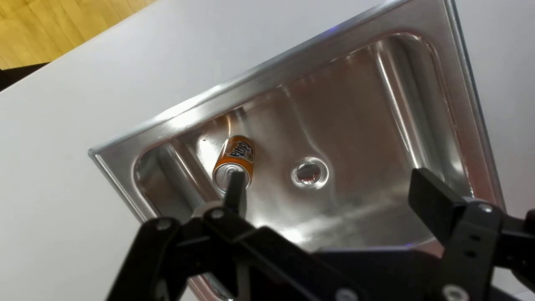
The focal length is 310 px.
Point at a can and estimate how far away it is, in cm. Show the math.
Pixel: (236, 156)
Opposite edges: (216, 161), (253, 166)
Size in pixels = √((253 - 216)² + (166 - 161)²) = 37 px
Real size ≈ 5.4 cm
Distance = focal length × real size / size in pixels = 310 × 5.4 / 37 = 45.2 cm
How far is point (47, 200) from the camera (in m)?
0.439
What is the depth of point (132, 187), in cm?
42.5
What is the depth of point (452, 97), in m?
0.373
